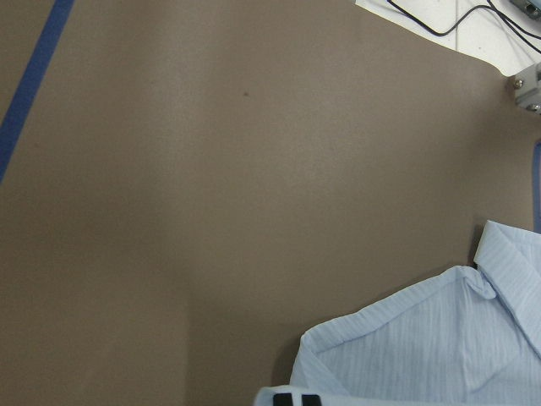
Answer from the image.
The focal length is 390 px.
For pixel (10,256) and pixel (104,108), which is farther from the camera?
pixel (104,108)

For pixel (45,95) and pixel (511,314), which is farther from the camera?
pixel (511,314)

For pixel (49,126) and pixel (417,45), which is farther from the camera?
pixel (417,45)

